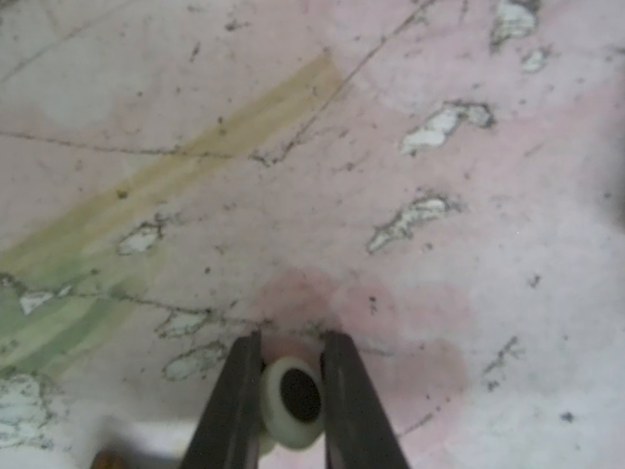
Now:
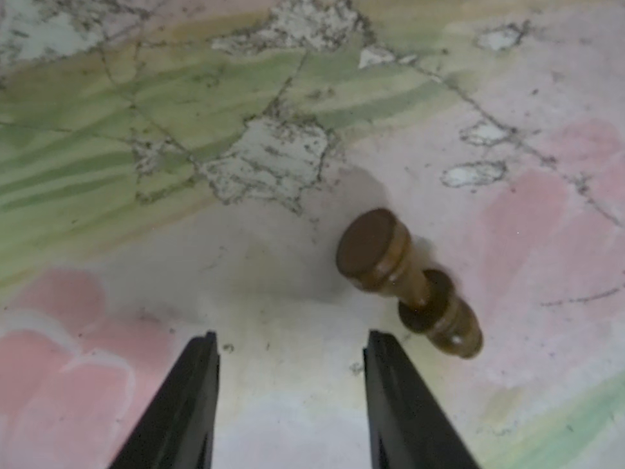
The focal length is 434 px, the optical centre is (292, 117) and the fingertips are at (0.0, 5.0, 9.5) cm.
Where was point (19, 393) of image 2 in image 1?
out of view
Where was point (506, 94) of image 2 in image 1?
[179, 283]
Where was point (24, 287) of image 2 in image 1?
out of view
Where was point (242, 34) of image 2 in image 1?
out of view
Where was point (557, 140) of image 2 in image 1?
[261, 302]
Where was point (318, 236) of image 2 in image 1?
[78, 460]
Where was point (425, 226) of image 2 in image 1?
[175, 421]
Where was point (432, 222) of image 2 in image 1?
[180, 416]
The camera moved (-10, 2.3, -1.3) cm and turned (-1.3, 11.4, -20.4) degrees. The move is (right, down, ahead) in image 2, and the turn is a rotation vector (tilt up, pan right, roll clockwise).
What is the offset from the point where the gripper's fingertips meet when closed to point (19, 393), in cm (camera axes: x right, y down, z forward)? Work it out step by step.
In image 1: out of view, so can't triangulate
Depth: about 10.9 cm
Right of the camera: about -6.9 cm
Down from the camera: about 6.5 cm
From the fingertips = (right, down, depth) - fingertips = (-6.9, 6.5, 10.9) - (0.0, 5.0, 9.5) = (-6.9, 1.5, 1.4) cm
Is that point where the fingertips would close? no
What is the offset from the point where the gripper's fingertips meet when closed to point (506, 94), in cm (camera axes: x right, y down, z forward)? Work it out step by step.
In image 1: (179, 283)
Lens distortion: small
Corrected for the turn = (179, 283) rotated by (1.3, -11.4, 20.4) degrees = (28, 217)
Disparity in x = 28 - 506 = -478 px
Pixels from centre = 28 - 292 = -264 px
Depth = (focal length * move right - pixels from centre * move ahead) / disparity = (434 * (-10) - (-264) * (-1.3)) / (-478) = (-4340 - 343.2) / (-478) = -4683.2 / (-478) = 9.8 cm
Right of the camera = (x - centre x) * depth / focal length = (506 - 292) * 9.8 / 434 = 4.8 cm
Down from the camera = (y - centre y) * depth / focal length = (94 - 117) * 9.8 / 434 = -0.5 cm
From the fingertips = (right, down, depth) - fingertips = (4.8, -0.5, 9.8) - (0.0, 5.0, 9.5) = (4.8, -5.5, 0.3) cm
Is that point where the fingertips would close? no
